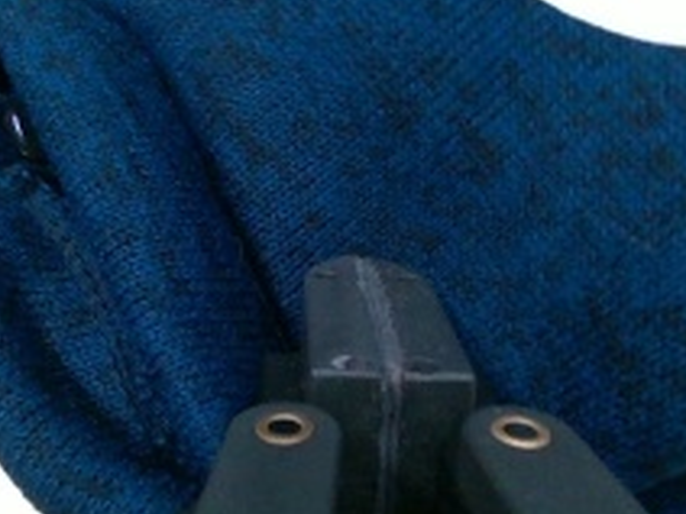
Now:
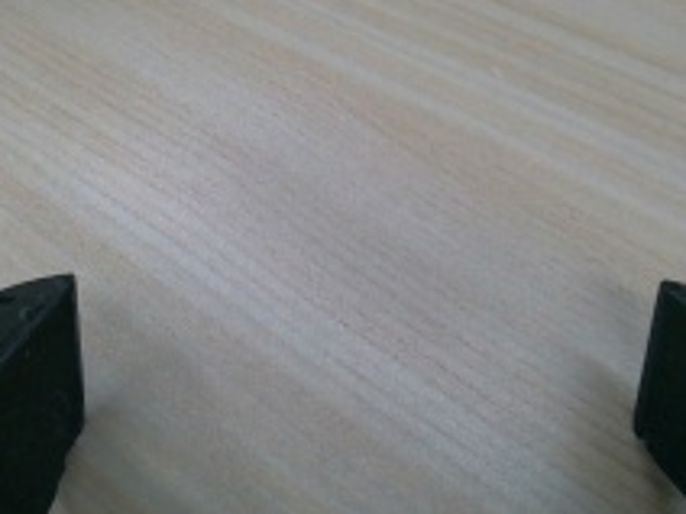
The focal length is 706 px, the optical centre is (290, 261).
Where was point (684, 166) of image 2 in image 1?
out of view
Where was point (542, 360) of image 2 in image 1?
out of view
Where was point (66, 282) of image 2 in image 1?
on the gripper
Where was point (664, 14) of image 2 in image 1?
out of view
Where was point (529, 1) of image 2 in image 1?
out of view
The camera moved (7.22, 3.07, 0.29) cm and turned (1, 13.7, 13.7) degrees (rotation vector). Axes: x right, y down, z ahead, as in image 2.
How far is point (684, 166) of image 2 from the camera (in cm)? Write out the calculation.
Match in image 1: out of view, so can't triangulate
Depth ≈ 12.7 cm
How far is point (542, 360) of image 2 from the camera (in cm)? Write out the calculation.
Match in image 1: out of view, so can't triangulate
Depth ≈ 11.0 cm
